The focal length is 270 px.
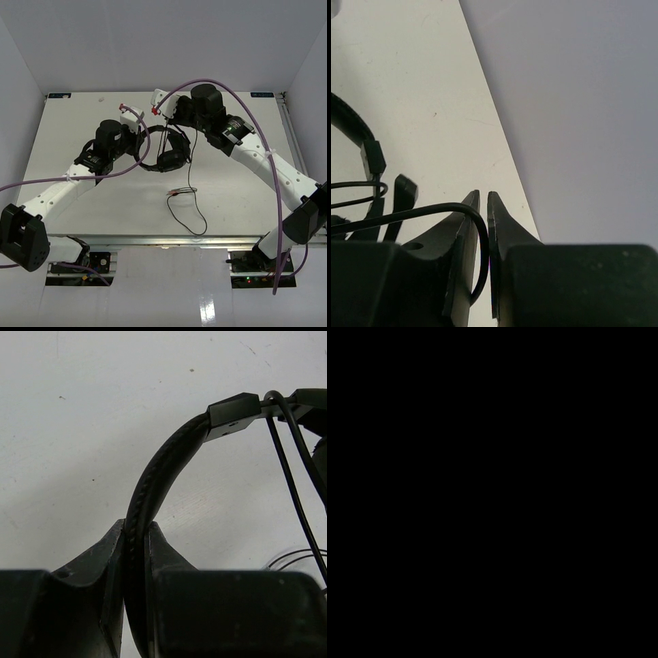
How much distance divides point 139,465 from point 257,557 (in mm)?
196

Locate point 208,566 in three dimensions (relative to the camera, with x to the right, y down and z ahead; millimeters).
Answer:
(56, 90, 339)

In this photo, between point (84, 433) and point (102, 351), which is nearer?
point (84, 433)

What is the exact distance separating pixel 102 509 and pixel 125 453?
0.086m

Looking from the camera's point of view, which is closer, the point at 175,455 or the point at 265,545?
the point at 175,455

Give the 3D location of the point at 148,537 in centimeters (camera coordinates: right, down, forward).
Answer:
(-0.6, 1.8, 11.1)

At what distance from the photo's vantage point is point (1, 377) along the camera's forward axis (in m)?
0.388

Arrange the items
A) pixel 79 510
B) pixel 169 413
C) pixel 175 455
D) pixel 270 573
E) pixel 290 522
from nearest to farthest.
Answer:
pixel 270 573
pixel 175 455
pixel 79 510
pixel 290 522
pixel 169 413

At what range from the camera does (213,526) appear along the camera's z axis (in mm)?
355

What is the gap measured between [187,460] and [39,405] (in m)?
0.340

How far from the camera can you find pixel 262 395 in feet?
1.391

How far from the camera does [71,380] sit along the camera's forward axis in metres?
0.398

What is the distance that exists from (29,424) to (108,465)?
131mm

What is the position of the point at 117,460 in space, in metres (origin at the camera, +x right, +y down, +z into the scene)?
(-0.064, -0.048, 0.368)

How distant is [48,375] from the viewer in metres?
0.397

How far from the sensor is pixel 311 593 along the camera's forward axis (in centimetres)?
3.6

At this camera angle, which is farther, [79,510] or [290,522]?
[290,522]

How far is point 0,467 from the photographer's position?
0.348 metres

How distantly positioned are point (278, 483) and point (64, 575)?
36.4cm

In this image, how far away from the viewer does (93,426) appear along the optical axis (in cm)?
38.0

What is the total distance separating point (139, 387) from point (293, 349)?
0.889 feet

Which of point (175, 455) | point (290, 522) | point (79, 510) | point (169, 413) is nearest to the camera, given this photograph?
point (175, 455)

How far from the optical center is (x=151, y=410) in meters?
0.396
